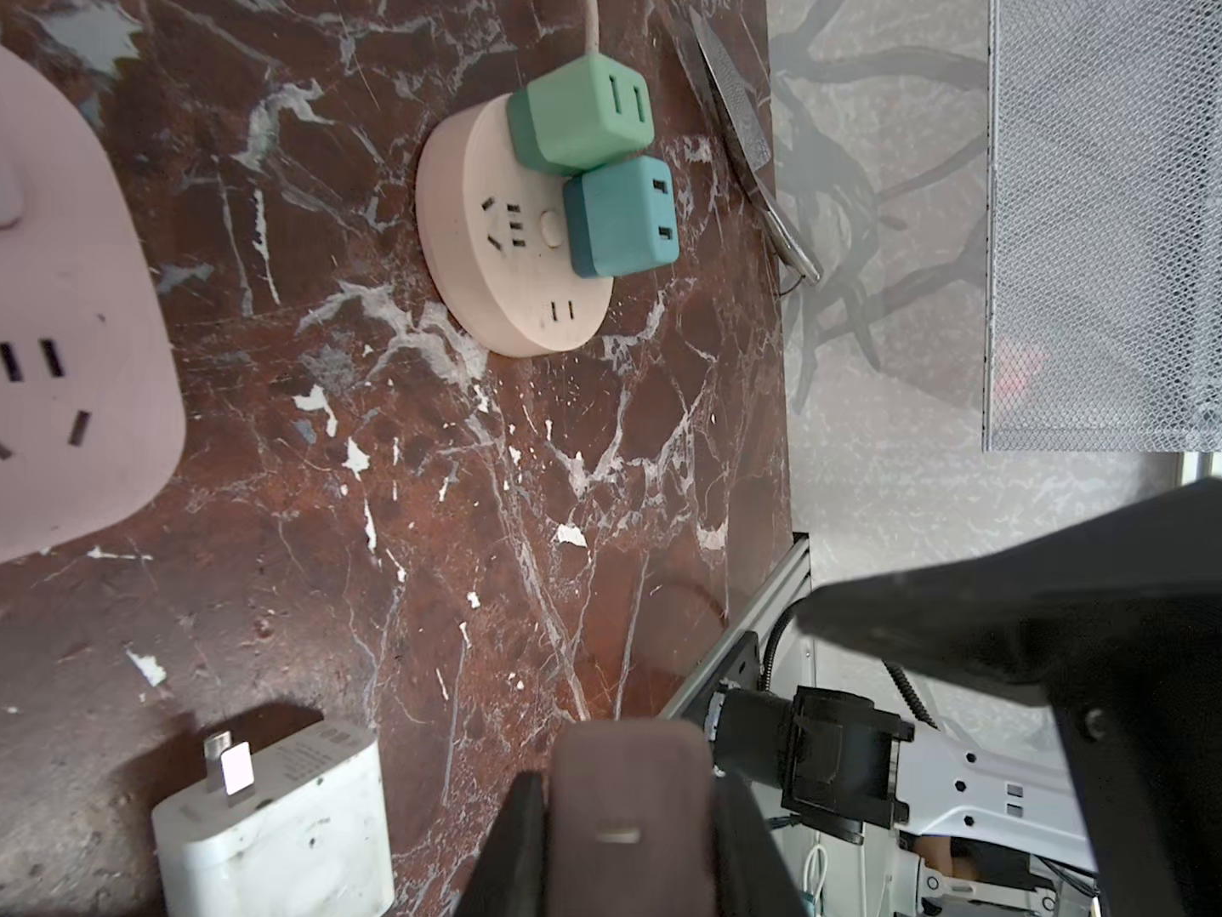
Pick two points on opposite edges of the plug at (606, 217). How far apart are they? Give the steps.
Actual size ≈ 4.9 cm
Edge pixels: (568, 223), (674, 209)
Apparent size = √((674 − 568)² + (223 − 209)²) = 107 px
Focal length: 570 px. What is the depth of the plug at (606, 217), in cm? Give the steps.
Distance from the camera = focal length × actual size / apparent size = 570 × 4.9 / 107 = 26.1 cm
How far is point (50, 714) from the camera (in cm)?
14.5
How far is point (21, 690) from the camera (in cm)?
14.1
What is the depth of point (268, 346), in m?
0.19
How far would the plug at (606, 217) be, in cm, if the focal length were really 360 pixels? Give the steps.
Distance from the camera = focal length × actual size / apparent size = 360 × 4.9 / 107 = 16.5 cm
